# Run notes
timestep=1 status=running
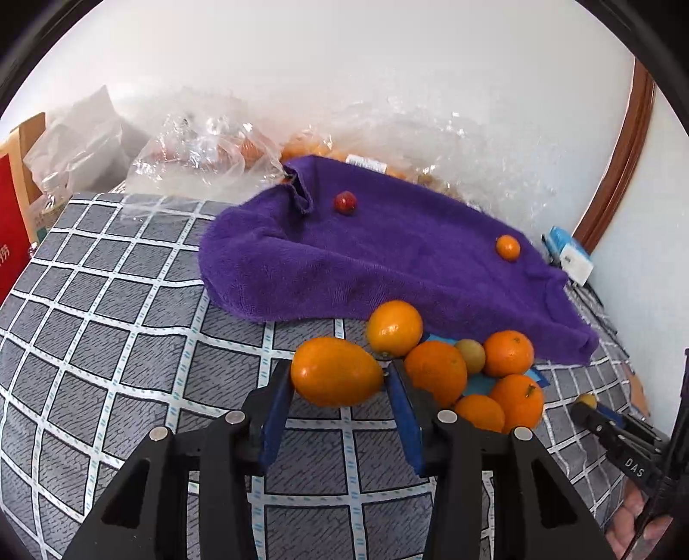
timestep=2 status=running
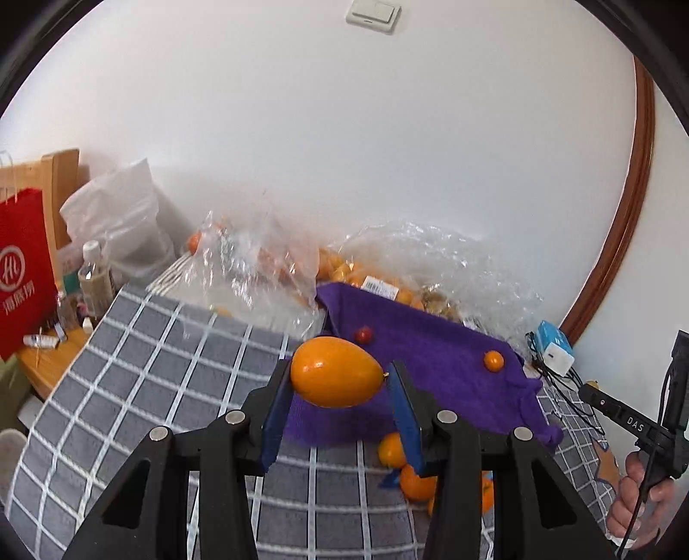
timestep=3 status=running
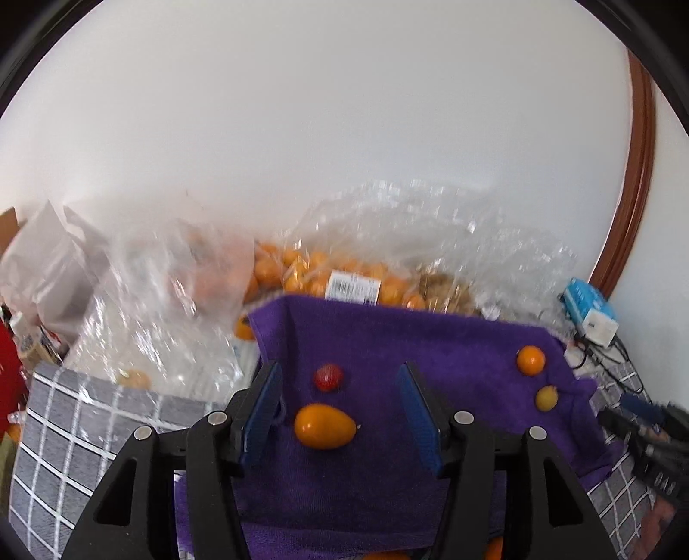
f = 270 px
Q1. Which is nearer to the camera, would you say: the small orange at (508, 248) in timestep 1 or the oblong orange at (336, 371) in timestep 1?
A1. The oblong orange is closest.

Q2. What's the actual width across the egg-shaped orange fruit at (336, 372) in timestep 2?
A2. Maybe 0.040 metres.

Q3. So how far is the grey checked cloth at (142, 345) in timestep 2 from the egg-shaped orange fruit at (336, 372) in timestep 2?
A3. Roughly 0.224 metres.

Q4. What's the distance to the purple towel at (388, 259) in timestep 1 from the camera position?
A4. The purple towel at (388, 259) in timestep 1 sits about 0.222 metres away.

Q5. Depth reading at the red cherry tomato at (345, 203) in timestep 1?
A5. Maybe 0.249 metres.

